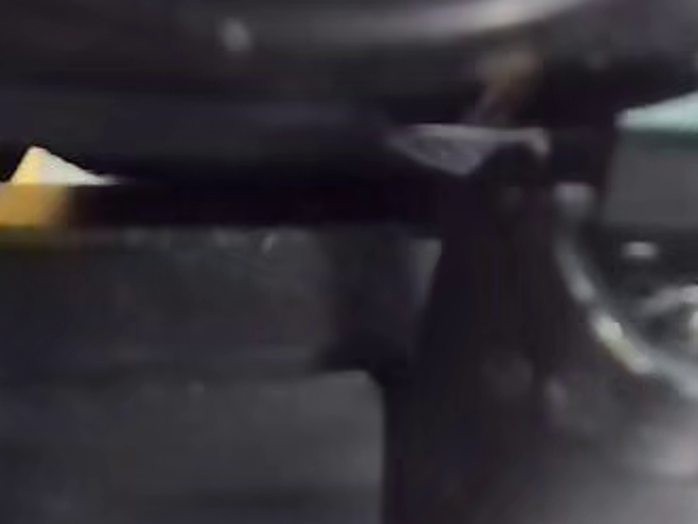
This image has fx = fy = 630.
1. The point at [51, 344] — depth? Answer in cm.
9.8 centimeters
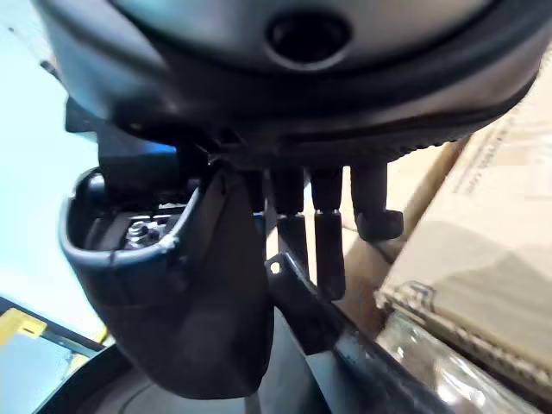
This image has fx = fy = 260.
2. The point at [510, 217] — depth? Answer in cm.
14.9 centimeters
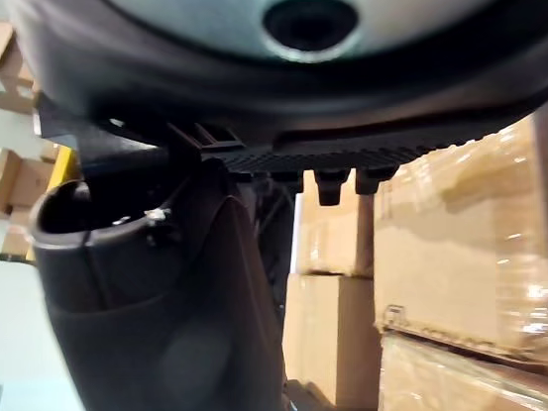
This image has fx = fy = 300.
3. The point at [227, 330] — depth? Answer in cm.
6.2 centimeters
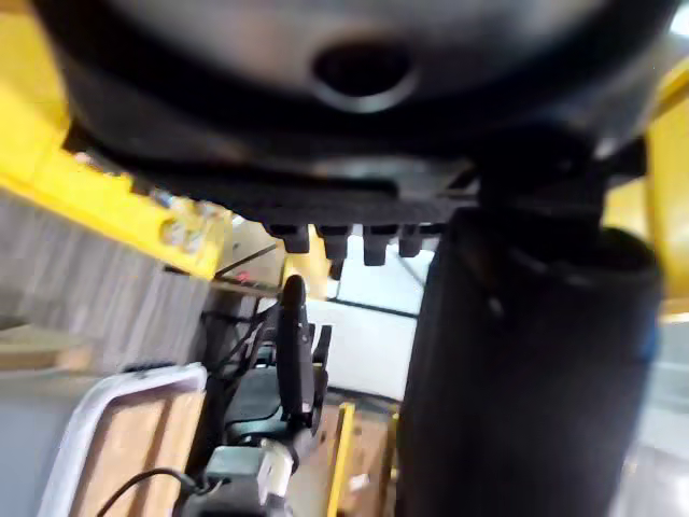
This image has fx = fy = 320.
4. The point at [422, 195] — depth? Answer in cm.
6.0 centimeters
